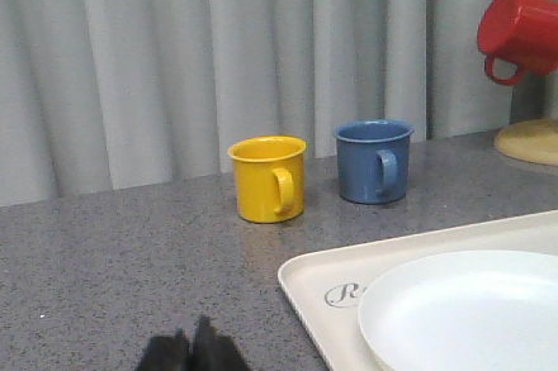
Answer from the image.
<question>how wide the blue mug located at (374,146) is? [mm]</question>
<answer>Maybe 68 millimetres.</answer>
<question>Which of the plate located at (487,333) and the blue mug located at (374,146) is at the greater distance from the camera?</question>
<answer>That would be the blue mug.</answer>
